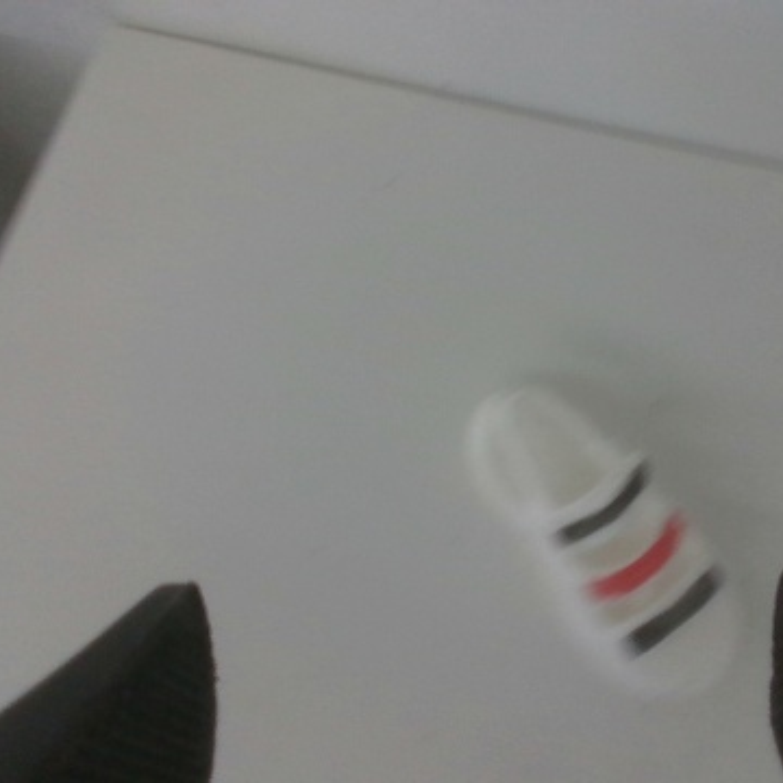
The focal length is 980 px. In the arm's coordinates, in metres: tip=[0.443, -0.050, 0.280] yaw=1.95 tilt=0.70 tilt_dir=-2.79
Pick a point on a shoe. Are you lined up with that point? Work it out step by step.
Shoe: pixel (612, 540)
Spot straight below the gripper: (476, 706)
Offset right in the image ≈ 0.047 m
Offset up in the image ≈ 0.051 m
Image right, in the arm's axes = (cos(yaw), sin(yaw)) = (cos(1.95), sin(1.95)) = (-0.370, 0.929)
Image up, in the arm's axes = (-sin(yaw), cos(yaw)) = (-0.929, -0.370)
Move = offset right * image right + offset up * image up = 0.047 * (-0.370, 0.929) + 0.051 * (-0.929, -0.370) = (-0.065, 0.025) m
Target = tip + move = (0.443, -0.050) + (-0.065, 0.025) = (0.378, -0.025) m
Length of the move = sqrt((-0.065)^2 + 0.025^2) = 0.070 m
Lined up (within 0.02 m)? 0.070 >= 0.02, so no
